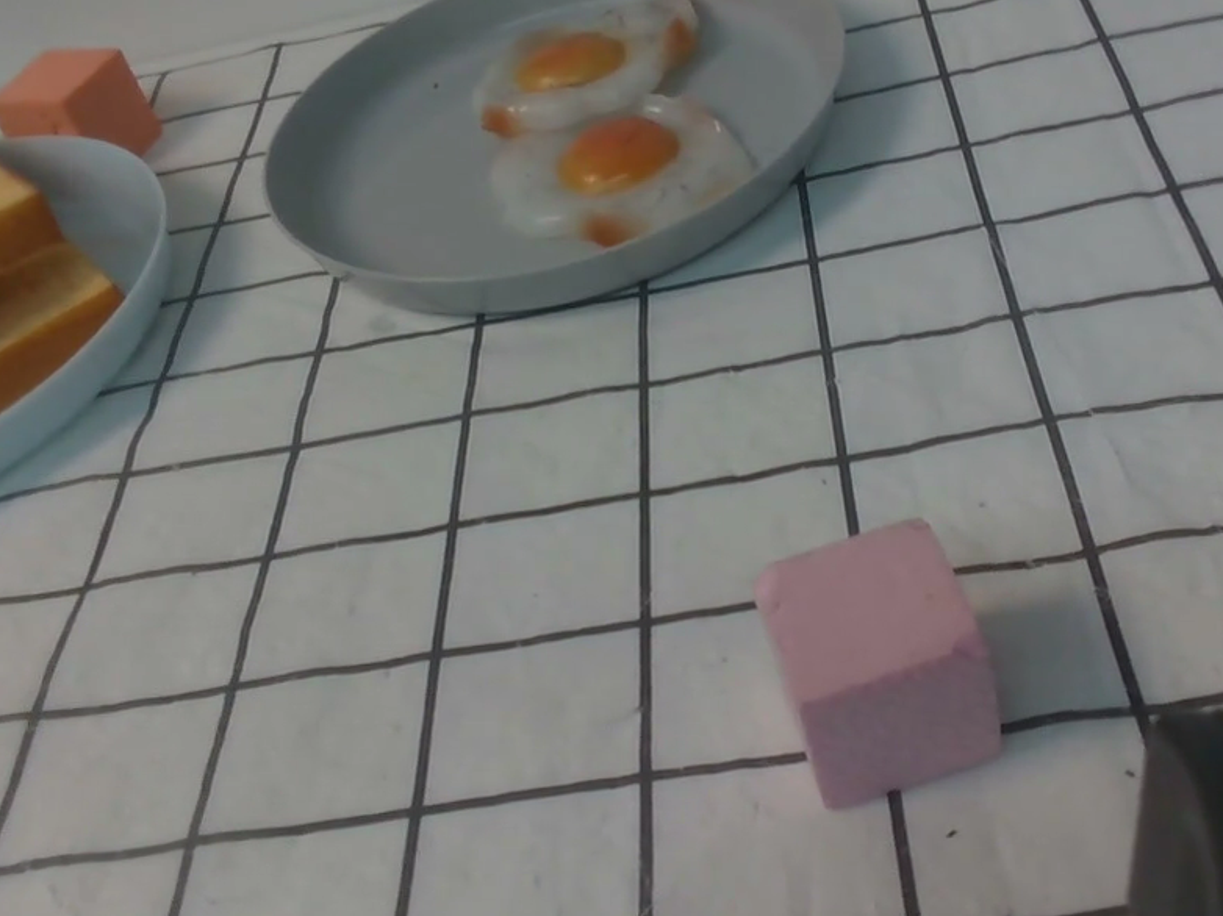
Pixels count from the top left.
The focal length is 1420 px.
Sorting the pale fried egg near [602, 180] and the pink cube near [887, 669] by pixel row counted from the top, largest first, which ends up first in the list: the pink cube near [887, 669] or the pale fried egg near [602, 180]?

The pink cube

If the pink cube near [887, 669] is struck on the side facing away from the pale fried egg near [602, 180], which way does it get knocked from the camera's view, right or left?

Left

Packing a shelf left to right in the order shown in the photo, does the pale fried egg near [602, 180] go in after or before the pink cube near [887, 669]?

Before

